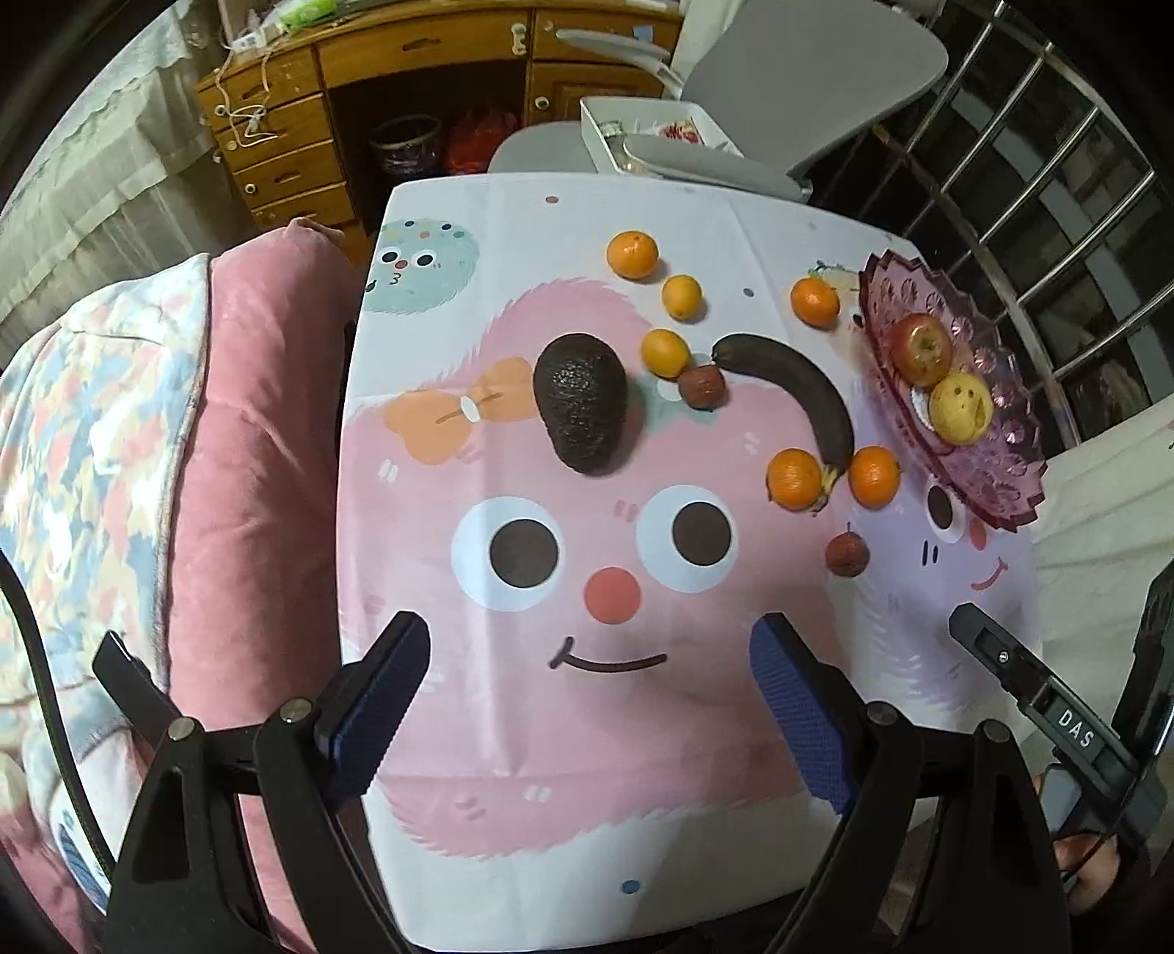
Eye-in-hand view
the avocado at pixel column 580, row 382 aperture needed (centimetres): 5.2
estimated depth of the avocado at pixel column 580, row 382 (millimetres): 246
